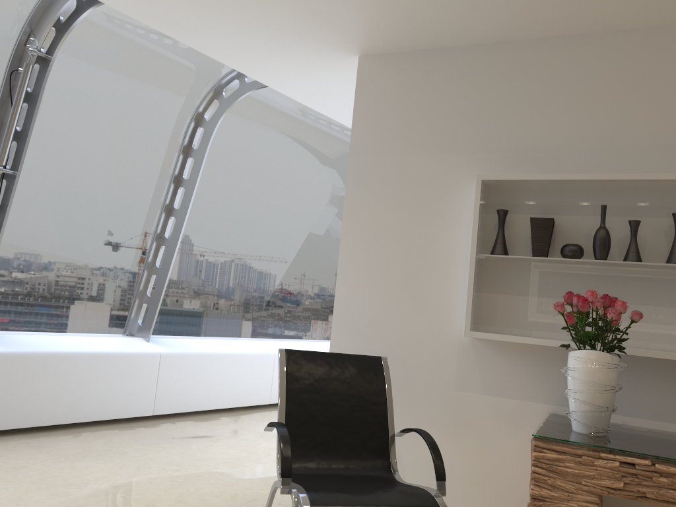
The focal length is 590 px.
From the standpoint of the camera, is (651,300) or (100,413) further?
(100,413)

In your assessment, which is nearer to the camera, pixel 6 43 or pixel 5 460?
pixel 5 460

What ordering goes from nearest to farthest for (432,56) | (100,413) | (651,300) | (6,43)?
(651,300)
(432,56)
(6,43)
(100,413)

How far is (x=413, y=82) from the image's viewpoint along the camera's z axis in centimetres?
376

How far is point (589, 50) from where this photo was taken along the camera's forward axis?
131 inches

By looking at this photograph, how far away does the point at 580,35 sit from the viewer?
3363 mm

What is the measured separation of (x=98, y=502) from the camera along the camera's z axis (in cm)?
325

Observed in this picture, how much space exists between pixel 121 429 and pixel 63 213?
189cm

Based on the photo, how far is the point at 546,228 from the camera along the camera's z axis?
315 cm

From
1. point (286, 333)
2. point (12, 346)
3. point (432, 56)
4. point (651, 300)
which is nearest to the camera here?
point (651, 300)

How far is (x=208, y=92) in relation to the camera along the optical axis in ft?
17.7

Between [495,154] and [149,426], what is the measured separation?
3772mm

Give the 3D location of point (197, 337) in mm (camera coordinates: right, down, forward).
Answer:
(-1541, 917, 6431)

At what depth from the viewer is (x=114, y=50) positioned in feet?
15.3

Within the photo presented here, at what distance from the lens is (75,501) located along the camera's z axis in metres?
3.24

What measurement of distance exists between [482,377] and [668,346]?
3.15 feet

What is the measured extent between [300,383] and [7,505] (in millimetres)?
1674

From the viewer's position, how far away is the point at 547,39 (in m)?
3.44

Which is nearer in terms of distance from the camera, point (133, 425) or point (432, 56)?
point (432, 56)

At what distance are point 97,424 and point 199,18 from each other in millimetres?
3480

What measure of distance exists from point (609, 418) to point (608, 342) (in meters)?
0.34

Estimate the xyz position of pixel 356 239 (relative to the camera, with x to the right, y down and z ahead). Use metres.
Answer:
(0.12, -0.09, 3.78)

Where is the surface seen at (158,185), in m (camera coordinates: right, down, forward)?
(-1.69, -0.64, 5.50)
